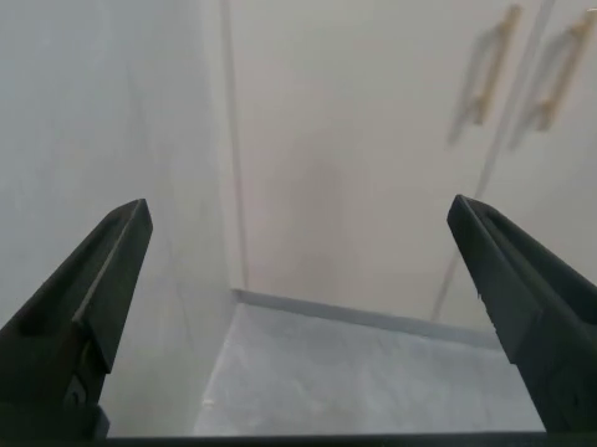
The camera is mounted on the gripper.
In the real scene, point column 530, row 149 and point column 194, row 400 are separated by twenty-seven inches, point to point.
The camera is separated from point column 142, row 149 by seventeen inches.
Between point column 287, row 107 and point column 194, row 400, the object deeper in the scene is point column 194, row 400.
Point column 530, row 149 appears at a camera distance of twenty-three inches.
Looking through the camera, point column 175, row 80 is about nineteen inches away.
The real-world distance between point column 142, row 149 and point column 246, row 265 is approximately sixteen inches.
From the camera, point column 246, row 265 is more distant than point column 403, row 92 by ten inches.
